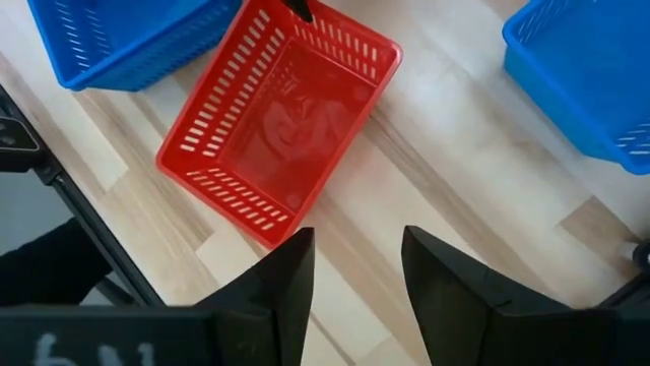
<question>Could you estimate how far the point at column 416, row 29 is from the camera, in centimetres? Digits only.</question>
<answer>25.6</answer>
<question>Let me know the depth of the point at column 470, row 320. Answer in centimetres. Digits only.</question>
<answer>6.2</answer>
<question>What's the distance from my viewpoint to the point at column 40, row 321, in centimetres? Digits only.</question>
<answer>3.5</answer>
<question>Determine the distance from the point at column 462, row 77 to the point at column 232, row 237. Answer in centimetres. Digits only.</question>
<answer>22.8</answer>
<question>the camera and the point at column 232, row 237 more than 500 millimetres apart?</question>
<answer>No</answer>
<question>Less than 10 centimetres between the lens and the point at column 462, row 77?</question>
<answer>No</answer>
